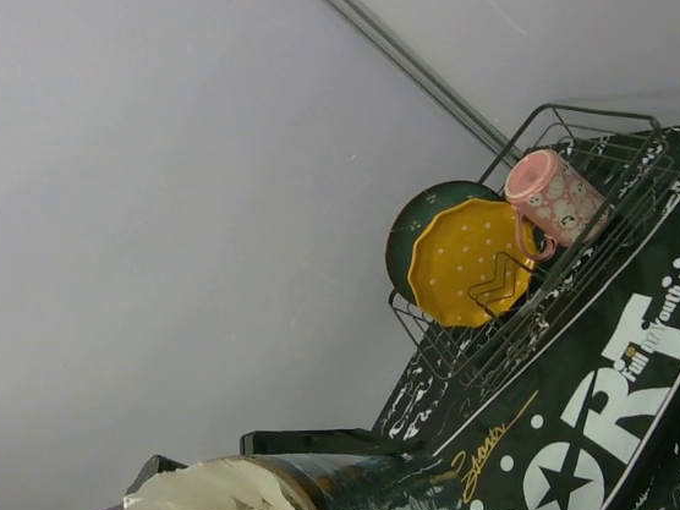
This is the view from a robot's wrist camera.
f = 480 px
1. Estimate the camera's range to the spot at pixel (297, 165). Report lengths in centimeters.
The depth is 65.8 centimeters.
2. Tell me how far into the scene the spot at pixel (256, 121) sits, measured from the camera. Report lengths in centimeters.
About 62.4 centimeters from the camera.
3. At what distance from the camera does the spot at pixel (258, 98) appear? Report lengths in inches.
It's 24.4 inches away.
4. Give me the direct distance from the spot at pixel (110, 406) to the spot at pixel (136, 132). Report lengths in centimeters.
Approximately 35.2 centimeters.
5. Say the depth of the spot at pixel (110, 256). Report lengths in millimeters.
Roughly 597 millimeters from the viewpoint.
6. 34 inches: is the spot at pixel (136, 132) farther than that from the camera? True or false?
False
